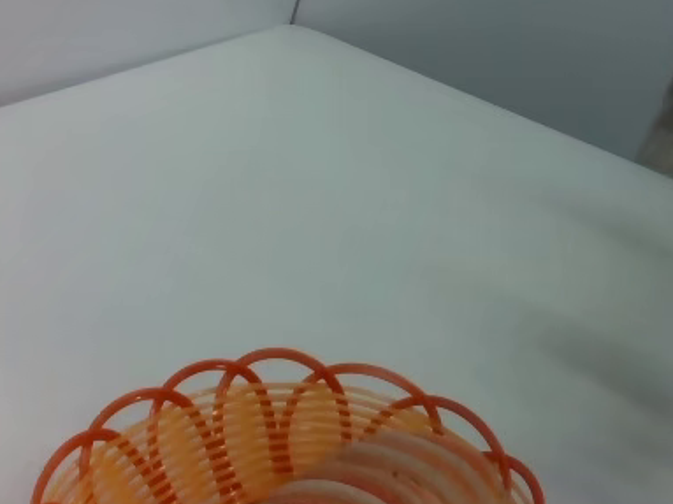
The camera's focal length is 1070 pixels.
Tell me by how much the spot at (528, 155) is farther from the camera than the spot at (143, 359). In mm, please. No need to be exact. Just the number. 343
Guess how far the spot at (348, 85) is from the lens. In mm, please. No need to be exact. Just the number. 795
Depth check: which is nearer the camera, the spot at (143, 259) or the spot at (380, 81)? spot at (143, 259)
Could you estimate how far the spot at (336, 316) is from the camera (mm)? No need to be exact. Just the number. 500
